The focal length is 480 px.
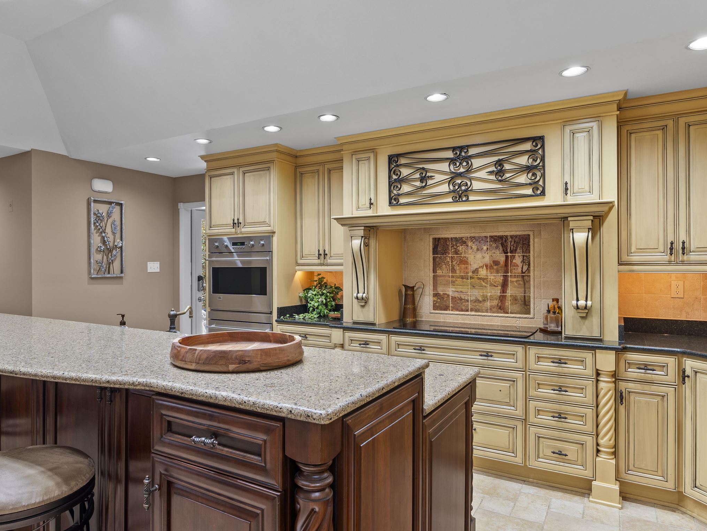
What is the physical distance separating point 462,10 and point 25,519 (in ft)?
8.93

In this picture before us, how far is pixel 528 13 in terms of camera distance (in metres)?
2.33

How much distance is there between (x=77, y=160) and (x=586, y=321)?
492 cm

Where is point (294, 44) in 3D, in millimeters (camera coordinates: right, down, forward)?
(-363, -1331, 2824)

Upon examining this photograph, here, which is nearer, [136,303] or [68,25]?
[68,25]

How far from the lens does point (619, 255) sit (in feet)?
10.5

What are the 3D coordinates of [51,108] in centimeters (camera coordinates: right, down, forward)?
(-275, -143, 413)

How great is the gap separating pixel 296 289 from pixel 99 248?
2298mm

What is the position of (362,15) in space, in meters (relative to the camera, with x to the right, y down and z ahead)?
(0.04, -1.35, 2.55)

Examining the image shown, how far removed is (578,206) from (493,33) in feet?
4.06

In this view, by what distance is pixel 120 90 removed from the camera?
3634mm

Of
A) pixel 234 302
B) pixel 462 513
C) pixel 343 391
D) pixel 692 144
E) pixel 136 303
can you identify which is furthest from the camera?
pixel 136 303

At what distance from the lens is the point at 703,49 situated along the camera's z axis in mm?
2451

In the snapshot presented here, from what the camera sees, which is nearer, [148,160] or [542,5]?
[542,5]

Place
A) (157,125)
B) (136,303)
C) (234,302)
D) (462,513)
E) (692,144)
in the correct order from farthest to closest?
(136,303), (234,302), (157,125), (692,144), (462,513)

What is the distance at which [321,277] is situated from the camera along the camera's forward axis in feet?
15.2

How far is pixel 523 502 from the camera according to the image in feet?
10.0

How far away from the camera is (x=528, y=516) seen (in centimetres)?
287

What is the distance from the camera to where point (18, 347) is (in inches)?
73.3

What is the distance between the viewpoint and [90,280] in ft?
16.2

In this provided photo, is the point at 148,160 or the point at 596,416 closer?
the point at 596,416

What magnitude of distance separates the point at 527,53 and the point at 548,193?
3.36 ft

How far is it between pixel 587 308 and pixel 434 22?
6.54 ft
